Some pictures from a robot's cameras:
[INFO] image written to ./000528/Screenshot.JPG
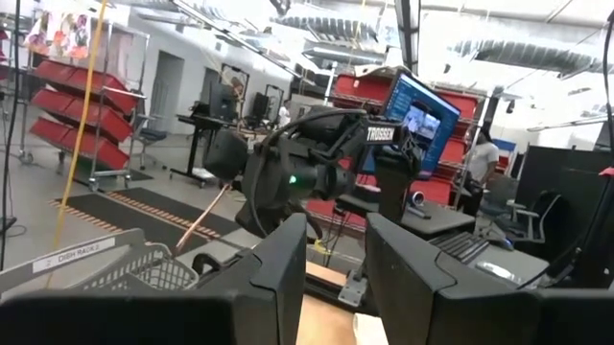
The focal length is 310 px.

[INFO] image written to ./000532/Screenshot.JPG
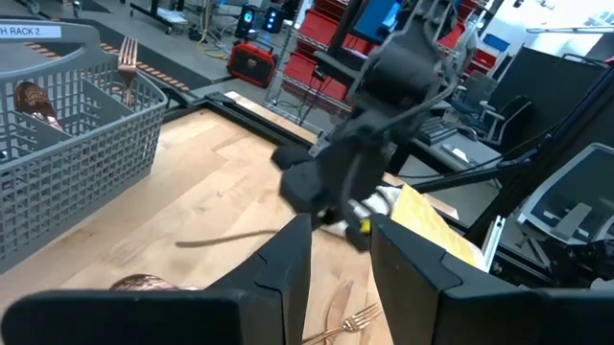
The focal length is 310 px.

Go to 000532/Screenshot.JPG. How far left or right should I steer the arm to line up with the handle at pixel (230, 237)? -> 130 mm to the left
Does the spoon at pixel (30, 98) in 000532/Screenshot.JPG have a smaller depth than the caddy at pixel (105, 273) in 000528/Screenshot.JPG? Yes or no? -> yes
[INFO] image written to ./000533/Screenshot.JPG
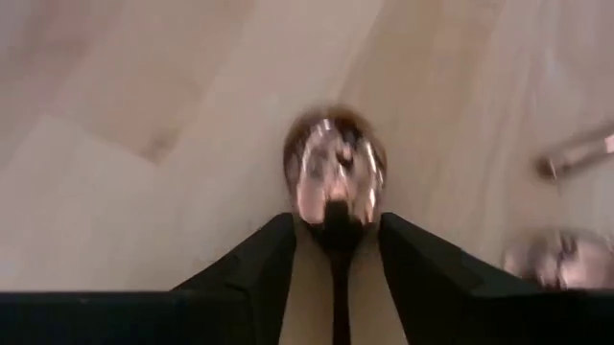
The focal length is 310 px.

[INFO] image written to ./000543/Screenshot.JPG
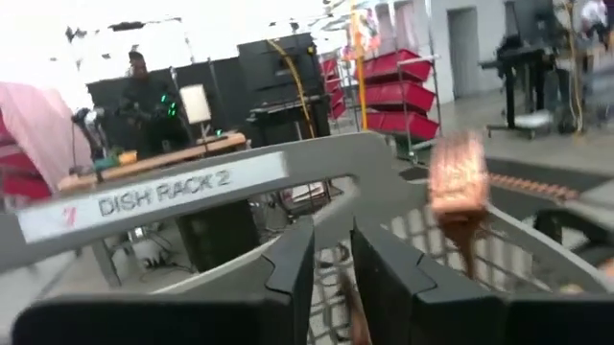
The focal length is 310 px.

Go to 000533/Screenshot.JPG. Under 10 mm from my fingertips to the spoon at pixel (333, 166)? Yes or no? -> no
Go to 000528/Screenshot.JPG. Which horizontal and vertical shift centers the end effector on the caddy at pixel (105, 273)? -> 286 mm to the left, then 211 mm down
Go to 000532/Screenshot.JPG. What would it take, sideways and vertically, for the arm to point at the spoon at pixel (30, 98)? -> 316 mm to the left, then 19 mm up
